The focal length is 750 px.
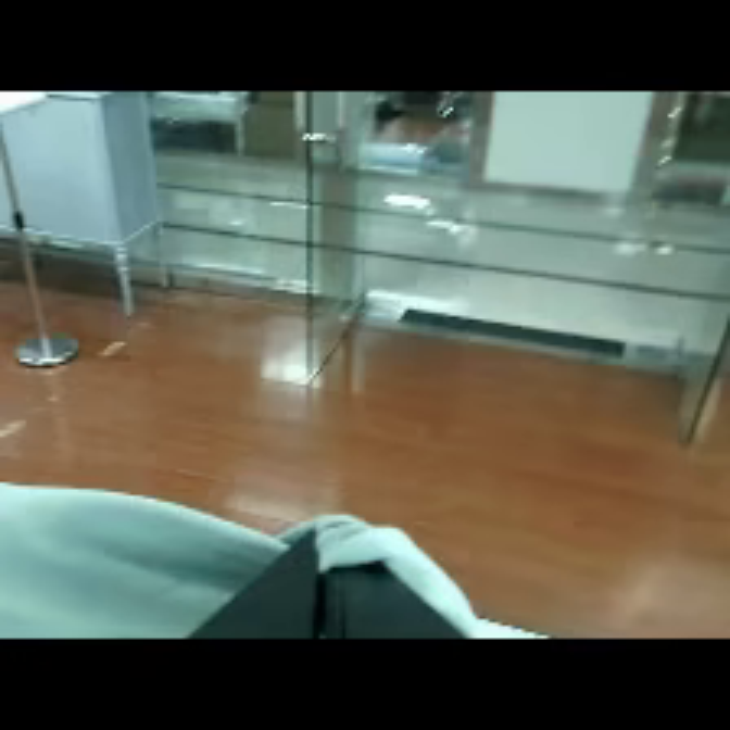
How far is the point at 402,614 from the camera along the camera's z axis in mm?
141

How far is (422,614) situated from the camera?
0.462 feet
